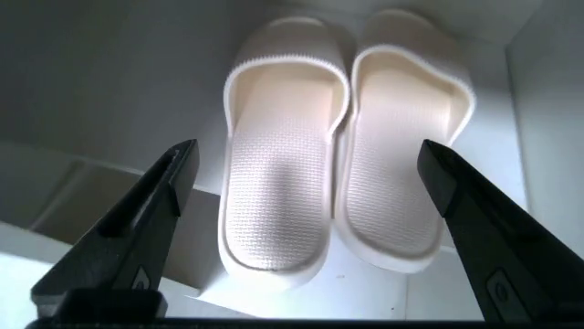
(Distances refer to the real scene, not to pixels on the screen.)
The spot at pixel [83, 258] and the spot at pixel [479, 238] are 106 millimeters apart.
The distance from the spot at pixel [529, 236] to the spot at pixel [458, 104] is 176 millimeters.
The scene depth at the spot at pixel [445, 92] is 235 millimeters.
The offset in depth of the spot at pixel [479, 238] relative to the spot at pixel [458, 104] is -139 millimeters.
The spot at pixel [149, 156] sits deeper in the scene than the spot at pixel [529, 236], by 152 millimeters.
